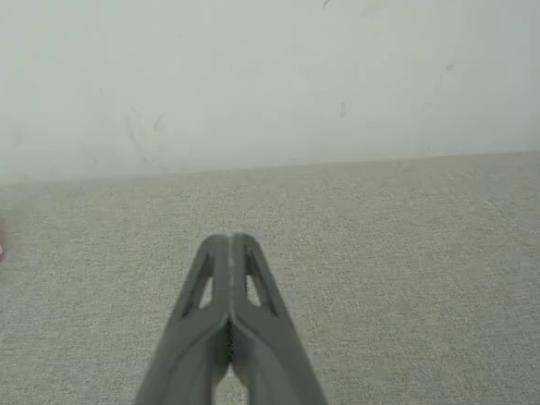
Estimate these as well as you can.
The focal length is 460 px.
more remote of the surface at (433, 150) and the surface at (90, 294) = the surface at (433, 150)
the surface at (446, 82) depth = 56.3 cm
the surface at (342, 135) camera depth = 59.2 cm
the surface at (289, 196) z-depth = 39.0 cm
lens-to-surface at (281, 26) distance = 50.2 cm
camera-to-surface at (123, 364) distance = 24.8 cm
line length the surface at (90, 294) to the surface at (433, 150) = 48.3 cm
